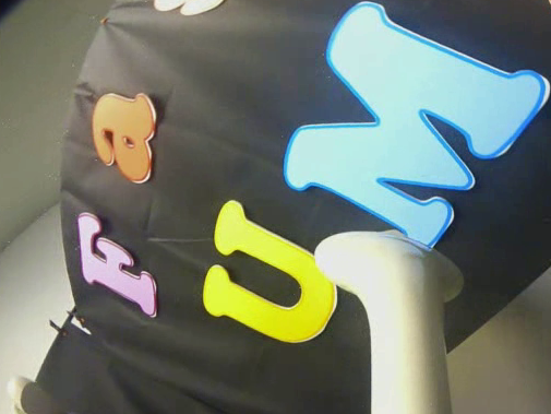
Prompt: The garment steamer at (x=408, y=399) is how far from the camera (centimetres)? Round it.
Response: About 10 centimetres.

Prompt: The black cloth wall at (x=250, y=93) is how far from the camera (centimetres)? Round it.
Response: About 57 centimetres.

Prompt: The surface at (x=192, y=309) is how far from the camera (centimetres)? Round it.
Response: About 84 centimetres.

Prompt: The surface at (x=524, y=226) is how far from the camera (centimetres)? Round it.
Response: About 41 centimetres.

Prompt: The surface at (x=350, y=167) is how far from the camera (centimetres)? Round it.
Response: About 52 centimetres.

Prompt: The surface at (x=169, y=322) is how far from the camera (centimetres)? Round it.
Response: About 90 centimetres.

